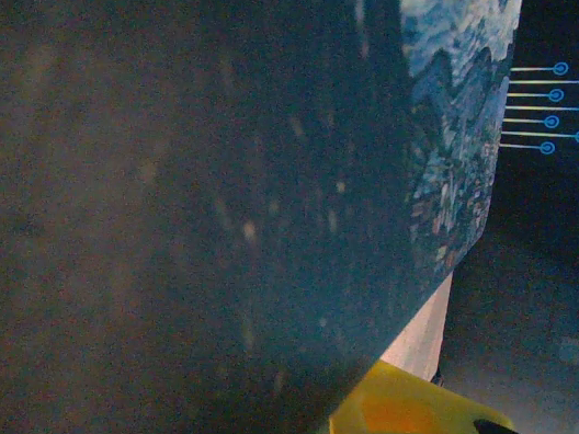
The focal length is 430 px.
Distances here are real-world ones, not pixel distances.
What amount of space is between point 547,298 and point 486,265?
8.9 centimetres

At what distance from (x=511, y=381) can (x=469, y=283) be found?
14.9 cm

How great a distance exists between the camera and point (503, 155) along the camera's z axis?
0.631 m

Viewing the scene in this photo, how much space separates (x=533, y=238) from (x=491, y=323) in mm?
139

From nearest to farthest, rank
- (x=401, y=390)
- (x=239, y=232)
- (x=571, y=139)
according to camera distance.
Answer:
(x=239, y=232)
(x=401, y=390)
(x=571, y=139)

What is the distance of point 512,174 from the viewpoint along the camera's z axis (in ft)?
2.050

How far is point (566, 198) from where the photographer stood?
59.2 cm

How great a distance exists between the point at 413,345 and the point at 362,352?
0.406 meters

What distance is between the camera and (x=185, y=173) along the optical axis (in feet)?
0.135

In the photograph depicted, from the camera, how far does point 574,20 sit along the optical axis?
1.927 ft

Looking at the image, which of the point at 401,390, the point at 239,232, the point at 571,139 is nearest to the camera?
the point at 239,232

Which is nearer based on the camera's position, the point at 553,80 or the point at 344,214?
the point at 344,214

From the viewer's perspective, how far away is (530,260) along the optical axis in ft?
2.010

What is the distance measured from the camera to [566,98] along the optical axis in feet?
1.943

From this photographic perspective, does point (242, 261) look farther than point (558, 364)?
No

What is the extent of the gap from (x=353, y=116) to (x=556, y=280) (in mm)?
655

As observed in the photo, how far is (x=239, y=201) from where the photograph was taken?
47mm

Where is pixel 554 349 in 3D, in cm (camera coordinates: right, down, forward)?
(36.7, 18.3, 59.7)

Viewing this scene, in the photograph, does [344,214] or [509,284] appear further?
[509,284]

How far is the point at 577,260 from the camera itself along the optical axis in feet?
1.919

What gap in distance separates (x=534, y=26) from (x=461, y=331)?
1.505 feet

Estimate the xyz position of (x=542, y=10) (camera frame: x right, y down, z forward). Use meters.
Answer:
(0.359, -0.294, 0.607)

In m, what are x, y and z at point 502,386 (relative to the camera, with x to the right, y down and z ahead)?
(0.312, 0.248, 0.629)
